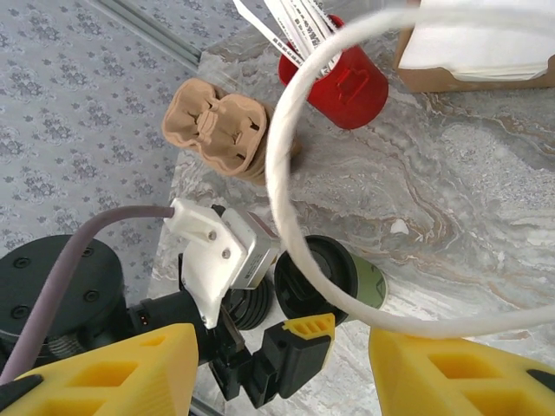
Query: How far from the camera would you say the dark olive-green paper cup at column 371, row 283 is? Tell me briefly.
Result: Around 344 millimetres.
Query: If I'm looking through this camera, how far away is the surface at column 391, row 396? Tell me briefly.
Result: I'd estimate 78 millimetres.
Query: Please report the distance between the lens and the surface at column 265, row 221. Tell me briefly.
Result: The camera is 536 millimetres from the surface at column 265, row 221.
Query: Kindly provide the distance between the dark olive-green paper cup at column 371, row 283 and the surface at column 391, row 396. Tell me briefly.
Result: About 277 millimetres.
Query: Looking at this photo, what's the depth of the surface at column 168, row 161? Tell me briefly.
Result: 826 millimetres.
